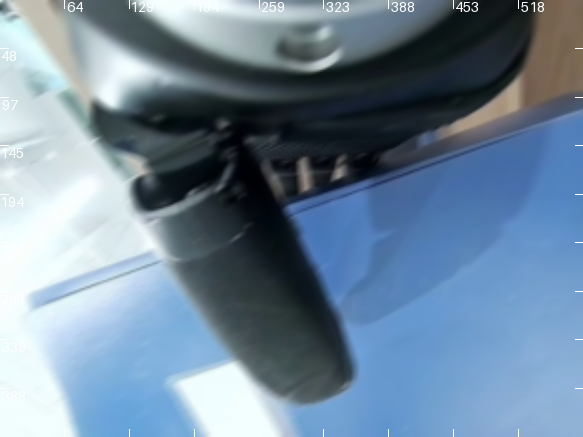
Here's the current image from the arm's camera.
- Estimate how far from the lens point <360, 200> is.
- 12.6 centimetres
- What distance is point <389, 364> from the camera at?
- 15.2 centimetres
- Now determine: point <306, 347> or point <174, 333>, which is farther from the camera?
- point <174, 333>
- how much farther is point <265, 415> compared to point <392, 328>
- 3.3 centimetres
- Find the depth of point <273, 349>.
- 8.0 centimetres
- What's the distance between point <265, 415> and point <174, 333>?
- 8.2 centimetres
